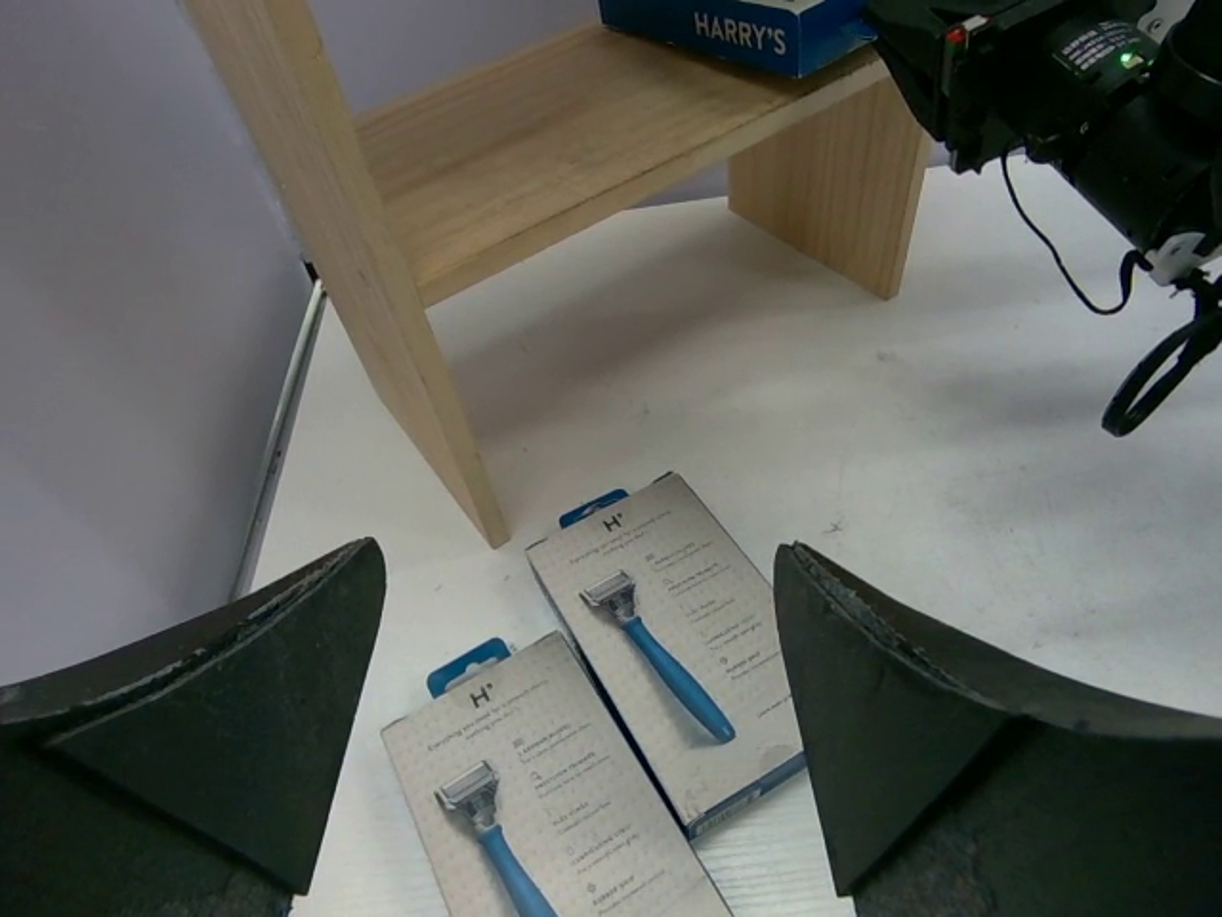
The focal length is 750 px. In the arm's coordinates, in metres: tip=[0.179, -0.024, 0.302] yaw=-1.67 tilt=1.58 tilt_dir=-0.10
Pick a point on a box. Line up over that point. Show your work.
Box: at (701, 597)
Spot straight below the gripper: (664, 862)
Gap right in the image ≈ 0.025 m
Gap up in the image ≈ 0.138 m
Image right, in the arm's axes = (cos(yaw), sin(yaw)) = (cos(-1.67), sin(-1.67)) = (-0.099, -0.995)
Image up, in the arm's axes = (-sin(yaw), cos(yaw)) = (0.995, -0.099)
Move = gap right · image right + gap up · image up = 0.025 · (-0.099, -0.995) + 0.138 · (0.995, -0.099) = (0.135, -0.039) m
Goal = tip + move = (0.179, -0.024) + (0.135, -0.039) = (0.314, -0.063) m
Length of the move = √(0.135² + (-0.039)²) = 0.141 m
Already lined up (within 0.02 m)? 0.141 ≥ 0.02, so no
